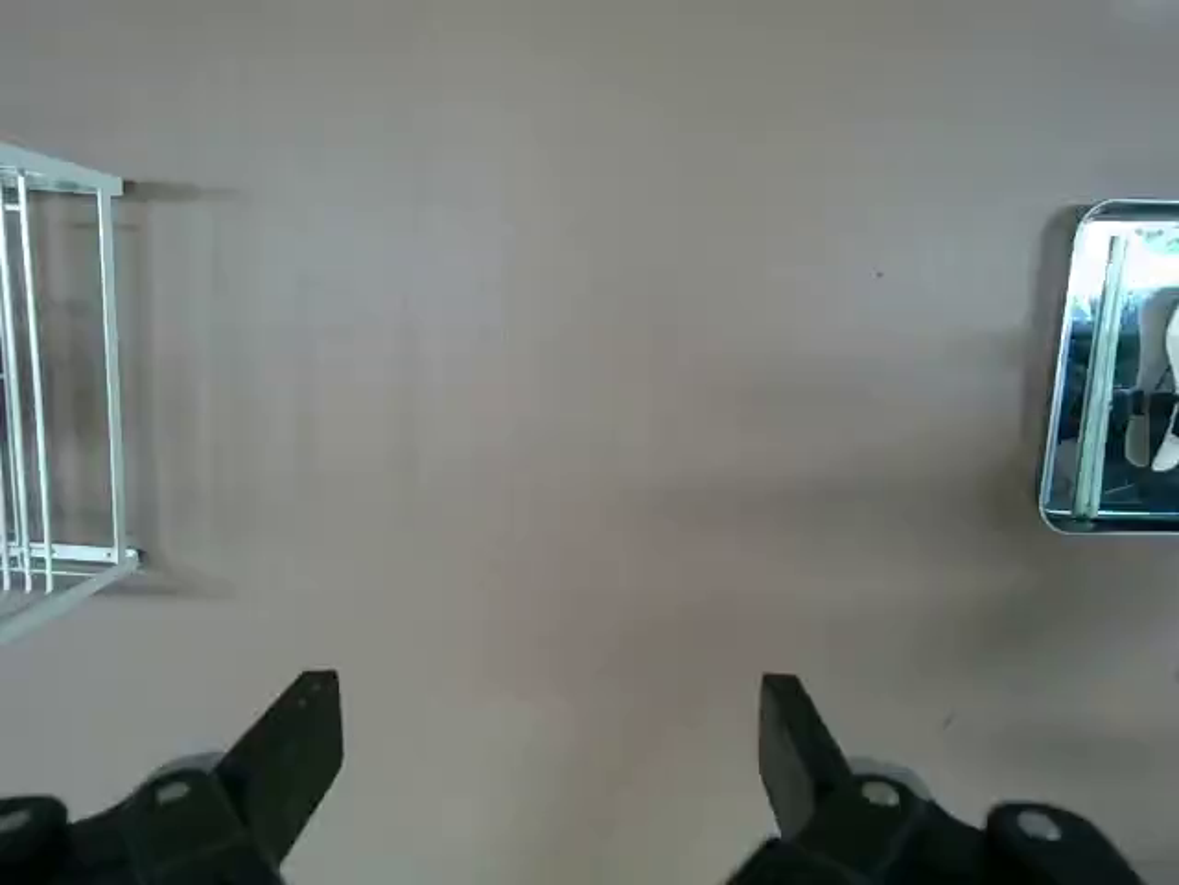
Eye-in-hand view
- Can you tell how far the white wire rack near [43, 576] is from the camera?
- Close to 587 mm.
